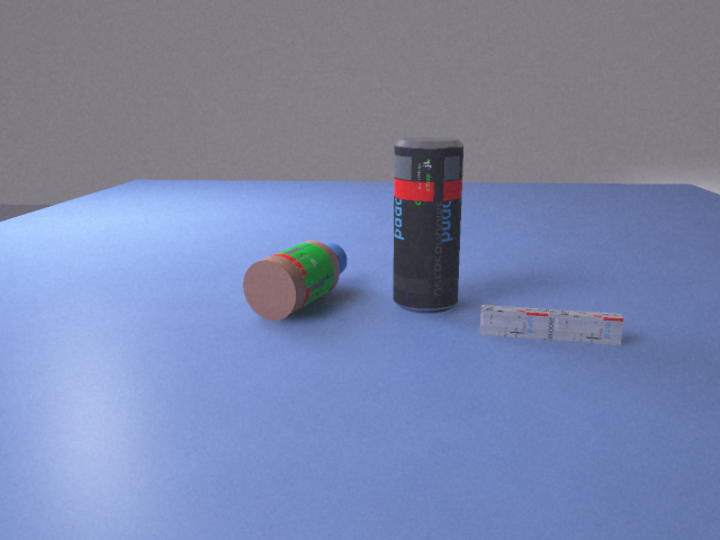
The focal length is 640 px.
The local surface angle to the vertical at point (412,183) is 0 degrees.
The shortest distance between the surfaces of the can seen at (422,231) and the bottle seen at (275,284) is 47 mm.
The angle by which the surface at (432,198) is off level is 90 degrees.
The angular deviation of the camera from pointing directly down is 74 degrees.
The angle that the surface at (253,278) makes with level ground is 90 degrees.
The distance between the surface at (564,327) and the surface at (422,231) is 124 mm.
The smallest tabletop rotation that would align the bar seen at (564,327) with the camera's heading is 77 degrees.
